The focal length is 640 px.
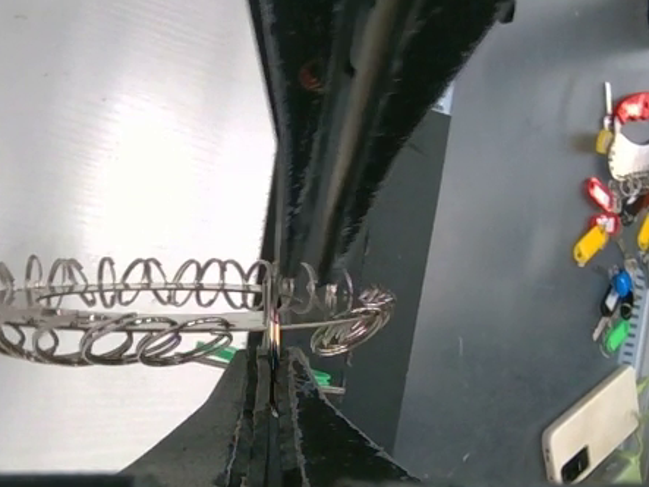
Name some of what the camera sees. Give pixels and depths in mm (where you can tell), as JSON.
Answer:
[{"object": "cocktail strainer", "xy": [94, 316]}, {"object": "phone", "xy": [591, 426], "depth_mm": 671}]

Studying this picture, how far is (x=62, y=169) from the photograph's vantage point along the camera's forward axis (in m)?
0.341

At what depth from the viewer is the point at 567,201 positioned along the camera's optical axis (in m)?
0.636

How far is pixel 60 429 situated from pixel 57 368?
3.5cm

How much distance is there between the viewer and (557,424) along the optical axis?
0.635 metres

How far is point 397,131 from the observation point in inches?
4.87

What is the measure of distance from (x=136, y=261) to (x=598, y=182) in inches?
19.31

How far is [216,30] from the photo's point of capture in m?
0.395

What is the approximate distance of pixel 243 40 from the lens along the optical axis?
40.8 cm

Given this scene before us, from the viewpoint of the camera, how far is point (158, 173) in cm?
37.5

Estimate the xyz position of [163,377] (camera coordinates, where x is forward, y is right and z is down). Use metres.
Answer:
(0.381, -0.099, 0.082)

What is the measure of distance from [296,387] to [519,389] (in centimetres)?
53.9

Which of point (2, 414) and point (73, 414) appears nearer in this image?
point (2, 414)

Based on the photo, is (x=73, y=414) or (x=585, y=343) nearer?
(x=73, y=414)

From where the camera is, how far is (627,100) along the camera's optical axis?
26.96 inches

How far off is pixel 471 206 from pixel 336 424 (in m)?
0.471

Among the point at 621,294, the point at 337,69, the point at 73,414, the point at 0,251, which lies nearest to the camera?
the point at 337,69

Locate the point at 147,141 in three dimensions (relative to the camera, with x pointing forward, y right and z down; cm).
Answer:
(37.0, -10.4, -5.9)
